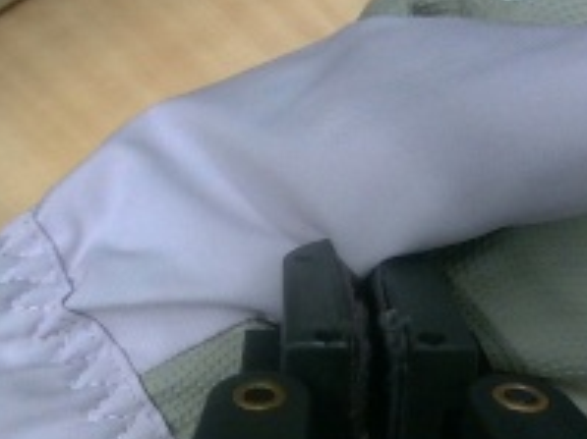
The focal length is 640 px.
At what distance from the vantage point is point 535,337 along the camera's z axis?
0.12 metres

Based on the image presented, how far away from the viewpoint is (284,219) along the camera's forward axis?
124 millimetres

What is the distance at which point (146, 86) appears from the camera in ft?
0.73

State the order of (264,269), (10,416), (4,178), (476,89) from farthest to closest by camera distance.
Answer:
(4,178) > (10,416) > (264,269) > (476,89)

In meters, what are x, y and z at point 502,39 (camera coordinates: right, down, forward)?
(0.036, -0.031, 0.115)

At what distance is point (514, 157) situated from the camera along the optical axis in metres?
0.10

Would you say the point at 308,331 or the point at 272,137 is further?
the point at 272,137

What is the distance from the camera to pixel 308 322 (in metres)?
0.08

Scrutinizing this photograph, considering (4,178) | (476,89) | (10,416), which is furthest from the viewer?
(4,178)

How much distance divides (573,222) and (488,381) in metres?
0.06

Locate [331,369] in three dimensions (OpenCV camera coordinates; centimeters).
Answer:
(0.5, 1.8, 7.7)

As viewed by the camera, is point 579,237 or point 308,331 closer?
point 308,331

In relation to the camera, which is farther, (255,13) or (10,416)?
(255,13)

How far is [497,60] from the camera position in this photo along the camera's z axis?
109mm

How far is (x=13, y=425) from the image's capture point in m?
0.17

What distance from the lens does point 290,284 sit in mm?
94

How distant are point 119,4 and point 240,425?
0.21m

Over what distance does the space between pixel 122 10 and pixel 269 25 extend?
0.06 meters

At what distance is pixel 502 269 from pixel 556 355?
0.062 ft

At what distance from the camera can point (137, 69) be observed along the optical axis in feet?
0.74

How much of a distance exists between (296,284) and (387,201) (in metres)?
0.03

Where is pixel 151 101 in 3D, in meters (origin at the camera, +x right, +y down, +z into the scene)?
(-0.048, -0.040, 0.220)

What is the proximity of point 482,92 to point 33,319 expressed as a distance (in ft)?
0.46
